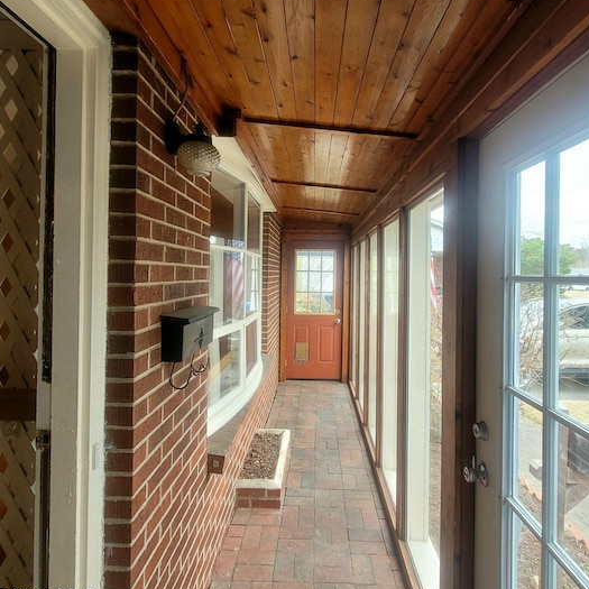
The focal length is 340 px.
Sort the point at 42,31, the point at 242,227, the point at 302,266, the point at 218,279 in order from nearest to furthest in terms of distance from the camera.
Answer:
the point at 42,31 → the point at 218,279 → the point at 242,227 → the point at 302,266

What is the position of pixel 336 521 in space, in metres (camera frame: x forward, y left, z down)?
(2.26, -0.27, 1.41)

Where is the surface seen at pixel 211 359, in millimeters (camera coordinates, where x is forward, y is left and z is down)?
(2188, 510, 392)

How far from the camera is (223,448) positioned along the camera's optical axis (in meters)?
1.89

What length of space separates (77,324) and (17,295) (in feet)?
1.61

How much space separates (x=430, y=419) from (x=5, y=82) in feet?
8.16

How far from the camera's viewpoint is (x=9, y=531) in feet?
4.50

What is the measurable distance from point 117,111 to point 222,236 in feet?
4.54

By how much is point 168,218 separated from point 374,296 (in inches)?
96.0

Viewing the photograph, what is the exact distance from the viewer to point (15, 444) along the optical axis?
1.34 meters

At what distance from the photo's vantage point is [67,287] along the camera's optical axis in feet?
3.11

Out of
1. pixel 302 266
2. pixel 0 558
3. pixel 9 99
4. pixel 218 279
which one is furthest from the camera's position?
pixel 302 266

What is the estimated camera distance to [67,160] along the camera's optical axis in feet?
3.02

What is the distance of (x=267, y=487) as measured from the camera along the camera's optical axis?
238 centimetres

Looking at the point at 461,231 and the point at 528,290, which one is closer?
the point at 528,290

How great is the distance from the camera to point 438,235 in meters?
2.37

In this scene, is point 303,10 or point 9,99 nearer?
point 303,10

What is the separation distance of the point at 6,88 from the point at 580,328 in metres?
1.82

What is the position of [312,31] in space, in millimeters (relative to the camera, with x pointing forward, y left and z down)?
(927, -52, -751)

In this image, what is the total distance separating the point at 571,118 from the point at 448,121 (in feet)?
1.92

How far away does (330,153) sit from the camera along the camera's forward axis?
1.93 m

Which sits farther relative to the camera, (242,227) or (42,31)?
(242,227)

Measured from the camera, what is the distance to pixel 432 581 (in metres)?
1.75
